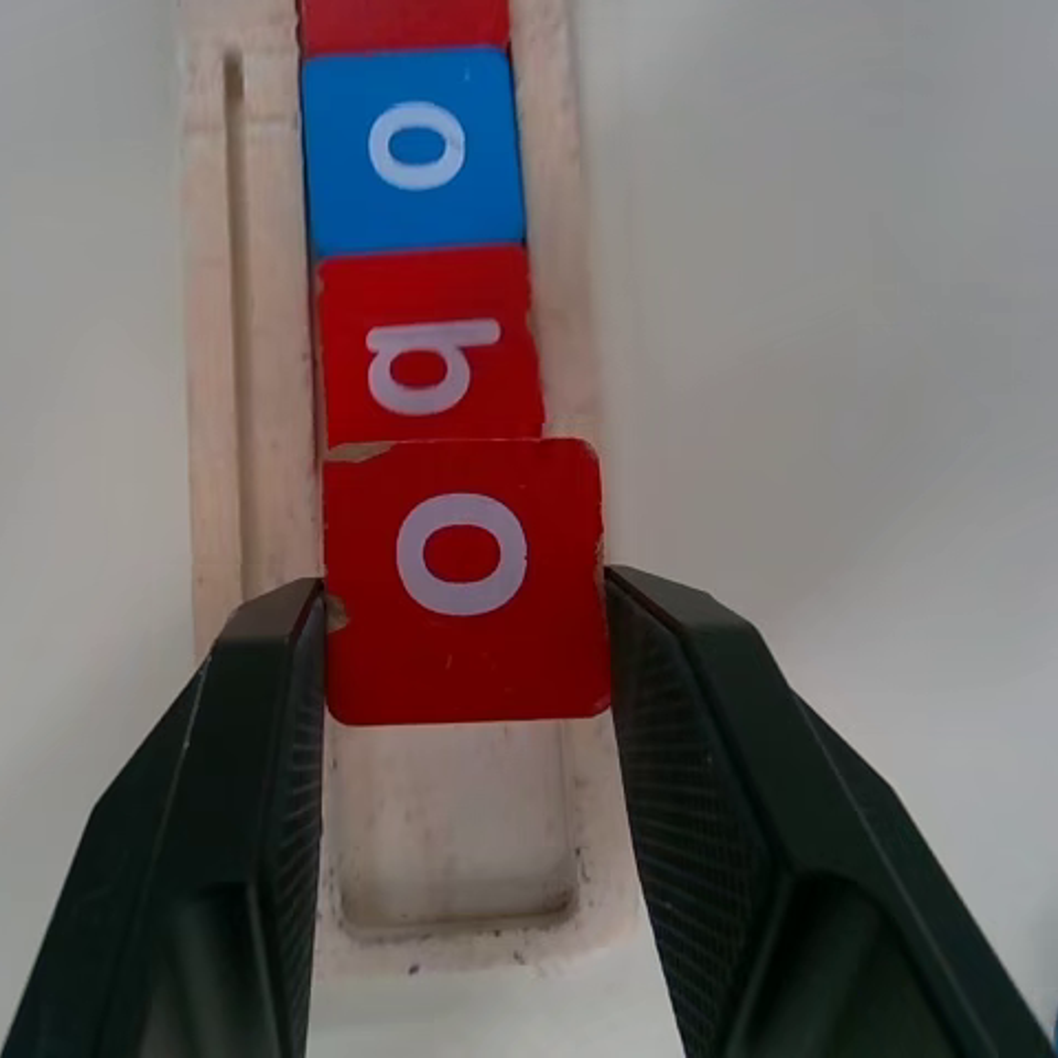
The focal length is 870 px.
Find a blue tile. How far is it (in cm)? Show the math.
Position in the image: (413, 131)
Endpoints: (306, 158), (517, 141)
Size in the image = √((517 − 306)² + (158 − 141)²) = 212 px
Actual size ≈ 2.8 cm
Distance from the camera = focal length × actual size / size in the image = 870 × 2.8 / 212 = 11.5 cm
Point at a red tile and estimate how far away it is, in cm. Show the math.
Position in the image: (466, 600)
Endpoints: (459, 442), (469, 720)
Size in the image = √((469 − 459)² + (720 − 442)²) = 278 px
Actual size ≈ 3.1 cm
Distance from the camera = focal length × actual size / size in the image = 870 × 3.1 / 278 = 9.7 cm
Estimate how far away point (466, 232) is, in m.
0.11
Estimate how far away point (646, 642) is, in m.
0.08
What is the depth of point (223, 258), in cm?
12.0
